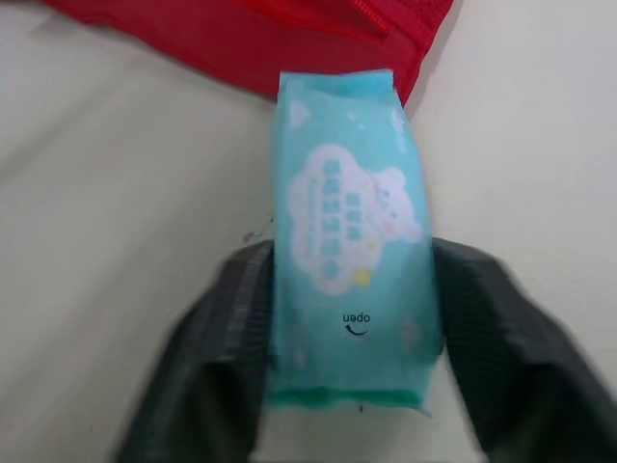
Input: Measure the width of the pale blue wipes packet seen at <357, 328> from the image.
Output: About 0.038 metres across.
